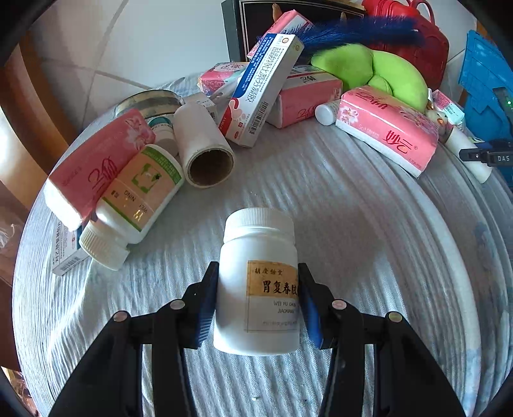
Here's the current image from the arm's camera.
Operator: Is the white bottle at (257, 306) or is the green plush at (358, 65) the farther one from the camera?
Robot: The green plush
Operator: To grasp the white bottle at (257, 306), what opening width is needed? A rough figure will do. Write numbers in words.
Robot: Four centimetres
